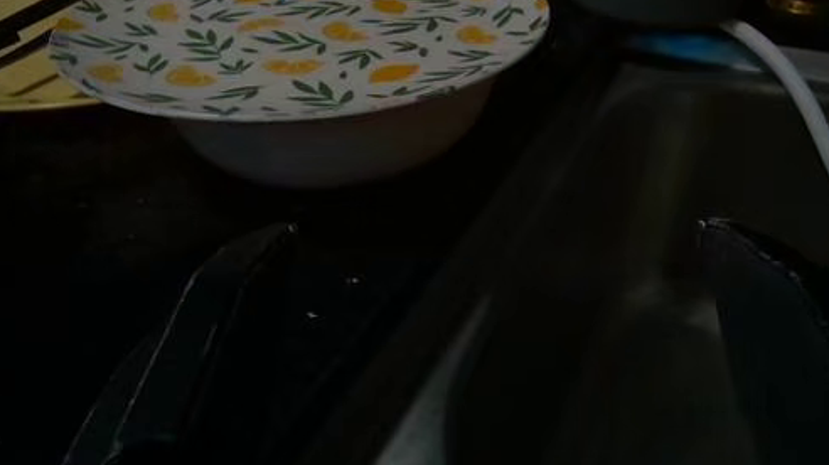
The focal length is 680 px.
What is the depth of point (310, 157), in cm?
22.2
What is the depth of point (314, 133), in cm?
21.0
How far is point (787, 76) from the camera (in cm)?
37.9
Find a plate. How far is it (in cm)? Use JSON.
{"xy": [324, 27], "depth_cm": 28.0}
